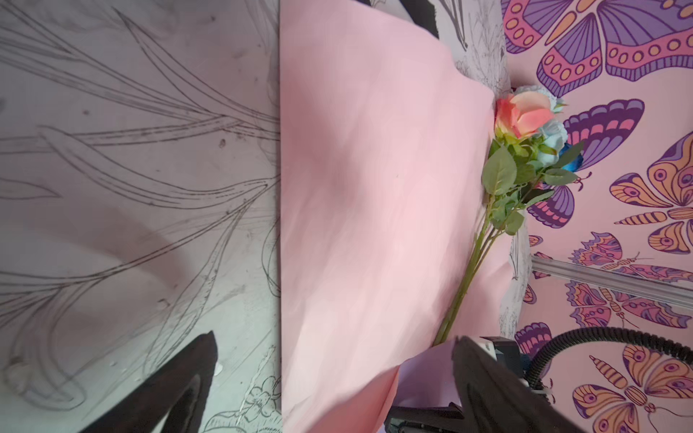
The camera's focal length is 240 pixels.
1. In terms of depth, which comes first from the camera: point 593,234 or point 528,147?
point 528,147
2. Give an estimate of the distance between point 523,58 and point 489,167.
about 7.9 inches
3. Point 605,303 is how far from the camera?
about 27.0 inches
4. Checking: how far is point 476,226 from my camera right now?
about 14.5 inches
